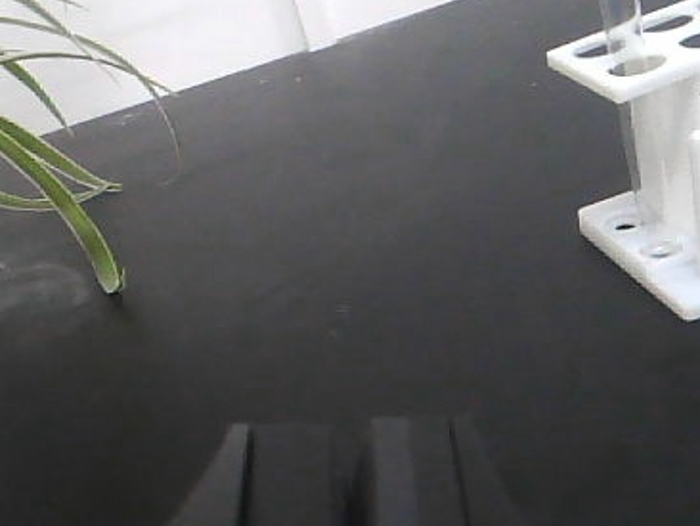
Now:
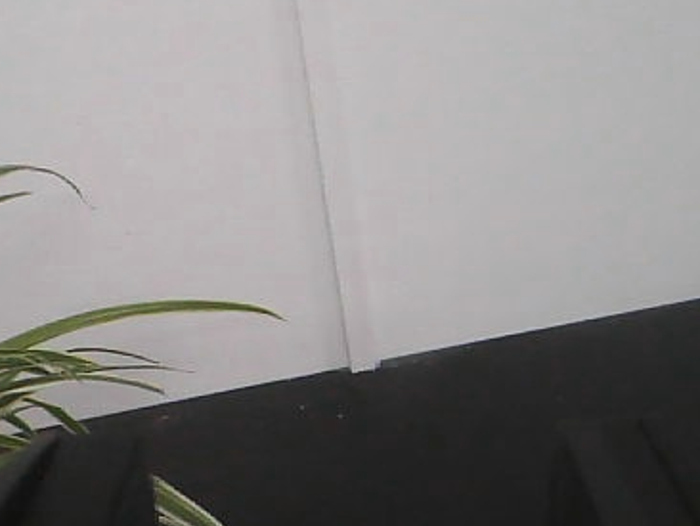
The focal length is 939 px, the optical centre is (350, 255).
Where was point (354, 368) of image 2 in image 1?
[312, 47]
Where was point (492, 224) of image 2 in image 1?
out of view
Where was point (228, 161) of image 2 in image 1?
out of view
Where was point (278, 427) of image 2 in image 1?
[238, 98]
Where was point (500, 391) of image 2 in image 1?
[455, 31]
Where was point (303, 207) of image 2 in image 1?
out of view
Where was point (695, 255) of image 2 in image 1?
out of view
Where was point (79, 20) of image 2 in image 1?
out of view
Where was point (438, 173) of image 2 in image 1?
out of view
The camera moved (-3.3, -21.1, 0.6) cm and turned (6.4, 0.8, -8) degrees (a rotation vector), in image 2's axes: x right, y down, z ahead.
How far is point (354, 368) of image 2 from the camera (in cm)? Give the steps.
In image 1: (312, 47)
Lens distortion: small
Corrected for the turn = (312, 47) rotated by (-6.4, -0.8, 8) degrees = (321, 150)
Parallax in y = 150 - 368 = -218 px
Pixels from centre = 150 - 255 = -105 px
Depth = (focal length * move down - pixels from centre * move ahead) / parallax = (939 * (-21.1) - (-105) * 0.6) / (-218) = (-19812.9 - (-63)) / (-218) = -19749.9 / (-218) = 90.6 cm
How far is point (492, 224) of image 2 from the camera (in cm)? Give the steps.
In image 1: out of view, so can't triangulate
Depth by eye: about 88.8 cm
